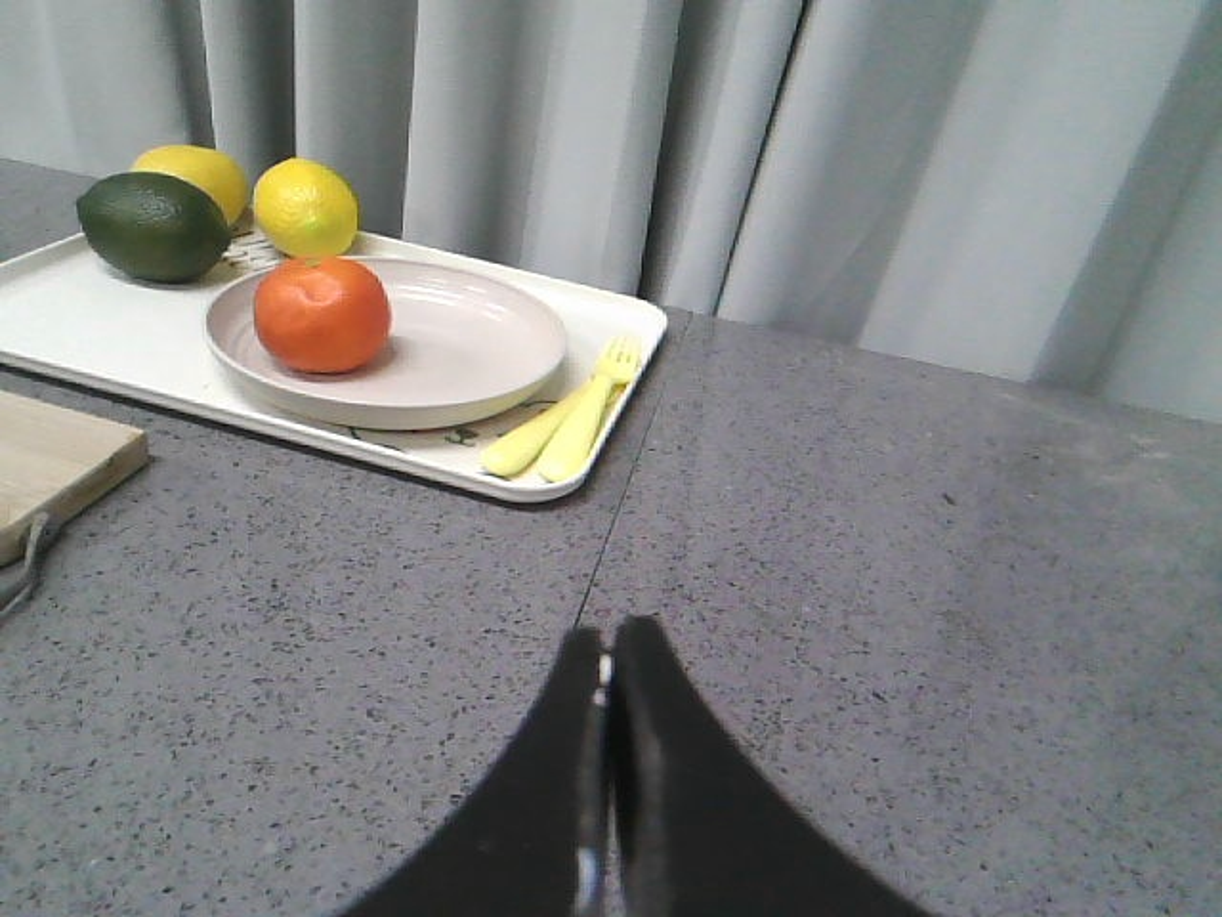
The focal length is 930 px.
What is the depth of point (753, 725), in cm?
34.3
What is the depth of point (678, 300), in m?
0.703
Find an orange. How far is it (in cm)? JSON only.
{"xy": [319, 306], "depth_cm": 49.4}
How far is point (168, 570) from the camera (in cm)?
37.4
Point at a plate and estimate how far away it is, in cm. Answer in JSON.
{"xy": [478, 344], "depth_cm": 59.2}
